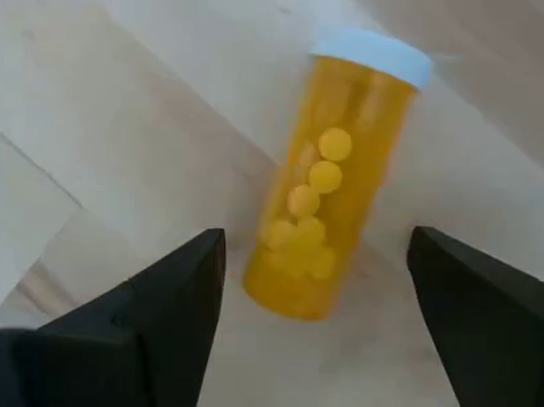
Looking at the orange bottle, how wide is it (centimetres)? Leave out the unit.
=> 2.2
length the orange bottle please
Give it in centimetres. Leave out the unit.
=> 6.9
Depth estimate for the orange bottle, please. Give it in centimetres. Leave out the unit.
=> 9.4
